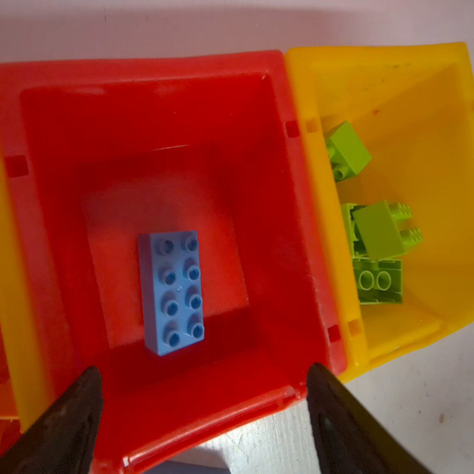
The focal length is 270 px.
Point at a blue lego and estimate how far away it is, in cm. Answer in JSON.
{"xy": [170, 252], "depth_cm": 15.1}
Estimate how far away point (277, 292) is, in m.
0.15
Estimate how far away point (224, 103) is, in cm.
13.8
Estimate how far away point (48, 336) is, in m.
0.09
